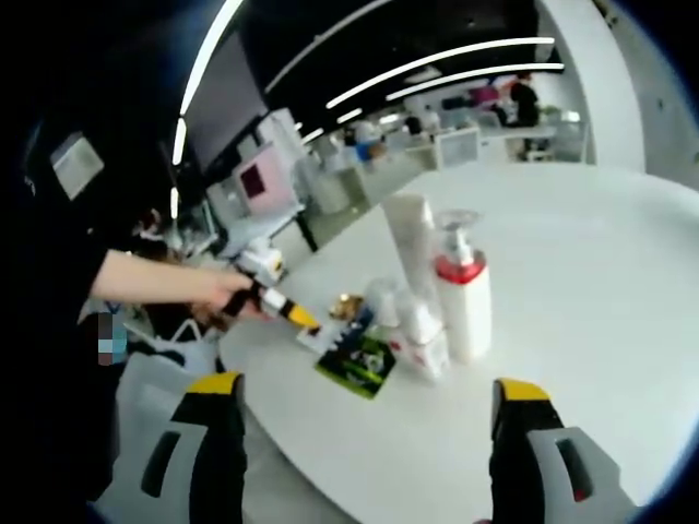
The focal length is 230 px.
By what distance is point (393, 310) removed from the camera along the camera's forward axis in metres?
0.202

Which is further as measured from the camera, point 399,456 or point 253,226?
point 253,226

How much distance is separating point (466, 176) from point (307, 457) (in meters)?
0.991

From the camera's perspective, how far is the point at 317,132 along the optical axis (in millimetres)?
4333

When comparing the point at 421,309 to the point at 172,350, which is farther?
the point at 172,350

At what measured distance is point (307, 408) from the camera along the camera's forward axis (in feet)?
0.844

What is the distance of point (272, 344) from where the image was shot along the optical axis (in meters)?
0.399

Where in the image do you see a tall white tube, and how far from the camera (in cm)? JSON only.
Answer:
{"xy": [413, 245], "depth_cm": 20.7}

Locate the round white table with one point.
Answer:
(569, 273)

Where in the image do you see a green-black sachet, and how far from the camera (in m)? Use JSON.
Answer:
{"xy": [359, 366], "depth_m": 0.285}

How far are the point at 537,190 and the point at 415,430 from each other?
678mm

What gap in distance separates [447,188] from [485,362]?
695 mm

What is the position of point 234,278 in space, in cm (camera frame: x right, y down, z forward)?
(-21.6, 0.8, 34.6)

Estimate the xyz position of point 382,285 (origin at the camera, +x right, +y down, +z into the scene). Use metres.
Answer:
(0.018, 0.011, 0.213)

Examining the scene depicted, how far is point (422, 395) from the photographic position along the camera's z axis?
8.72 inches

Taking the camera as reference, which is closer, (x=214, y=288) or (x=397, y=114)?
(x=214, y=288)

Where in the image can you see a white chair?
(147, 426)

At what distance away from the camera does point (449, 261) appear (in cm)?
18.1

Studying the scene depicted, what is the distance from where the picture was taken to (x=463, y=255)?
0.559 ft

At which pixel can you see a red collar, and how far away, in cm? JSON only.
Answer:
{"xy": [461, 270], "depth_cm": 17.4}

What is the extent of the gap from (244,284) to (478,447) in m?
0.392

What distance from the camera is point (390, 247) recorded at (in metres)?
0.539
